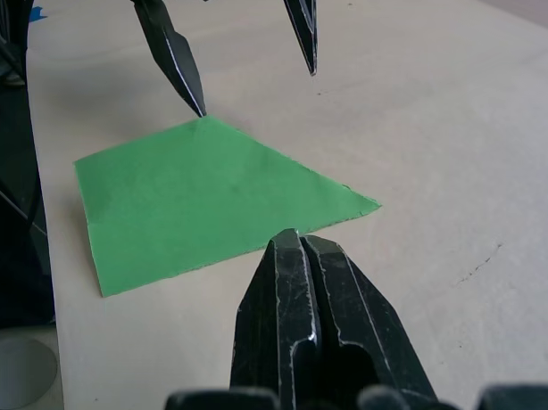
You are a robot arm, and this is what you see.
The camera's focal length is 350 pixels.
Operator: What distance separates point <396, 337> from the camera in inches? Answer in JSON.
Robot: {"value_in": 2.4}
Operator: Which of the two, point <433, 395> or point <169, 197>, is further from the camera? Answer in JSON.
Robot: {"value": "point <169, 197>"}
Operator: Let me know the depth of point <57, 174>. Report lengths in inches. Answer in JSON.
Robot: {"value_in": 8.9}
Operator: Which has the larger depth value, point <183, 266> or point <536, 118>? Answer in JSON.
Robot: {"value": "point <536, 118>"}
